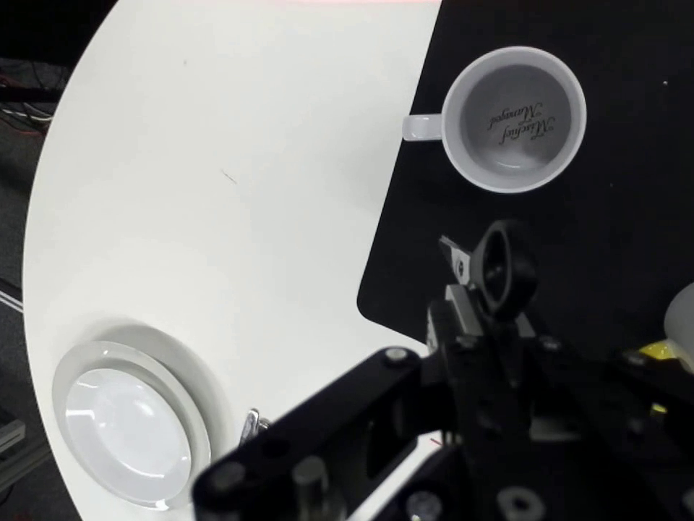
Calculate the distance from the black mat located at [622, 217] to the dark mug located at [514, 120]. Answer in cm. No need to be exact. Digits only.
12

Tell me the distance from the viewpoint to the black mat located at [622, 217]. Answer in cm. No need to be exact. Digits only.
38

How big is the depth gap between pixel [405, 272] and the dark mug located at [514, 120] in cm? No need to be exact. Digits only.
8

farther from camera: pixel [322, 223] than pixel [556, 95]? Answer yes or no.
Yes

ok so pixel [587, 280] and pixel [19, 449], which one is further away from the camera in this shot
pixel [19, 449]

